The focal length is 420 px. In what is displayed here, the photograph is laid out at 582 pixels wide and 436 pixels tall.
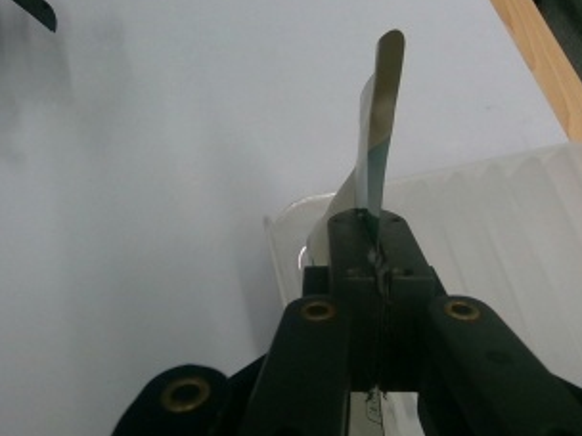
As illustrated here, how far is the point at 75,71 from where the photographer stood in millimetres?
332

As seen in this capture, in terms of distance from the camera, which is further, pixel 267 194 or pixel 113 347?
pixel 267 194

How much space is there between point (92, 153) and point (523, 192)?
0.952 feet

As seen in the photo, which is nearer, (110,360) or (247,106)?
(110,360)

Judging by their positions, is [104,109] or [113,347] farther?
[104,109]

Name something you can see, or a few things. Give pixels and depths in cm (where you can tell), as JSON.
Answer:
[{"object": "table", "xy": [552, 71], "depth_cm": 36.4}, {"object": "packet", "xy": [381, 113]}, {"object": "container", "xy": [535, 247], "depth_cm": 23.8}]

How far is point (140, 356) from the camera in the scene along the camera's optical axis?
0.853 ft

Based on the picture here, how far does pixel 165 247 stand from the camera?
11.16 inches

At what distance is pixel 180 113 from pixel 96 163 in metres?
0.069

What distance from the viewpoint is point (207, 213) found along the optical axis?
292mm

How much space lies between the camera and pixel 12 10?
13.73 inches

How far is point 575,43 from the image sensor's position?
116.6cm

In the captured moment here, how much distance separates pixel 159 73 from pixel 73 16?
0.296 ft

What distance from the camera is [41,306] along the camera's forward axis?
27.1cm

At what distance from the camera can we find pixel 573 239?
0.232 m

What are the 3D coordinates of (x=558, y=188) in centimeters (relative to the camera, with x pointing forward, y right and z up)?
(23.6, 16.1, 1.8)

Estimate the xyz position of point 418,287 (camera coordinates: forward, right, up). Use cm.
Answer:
(7.9, 2.5, -1.4)

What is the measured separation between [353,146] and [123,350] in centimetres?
20.7
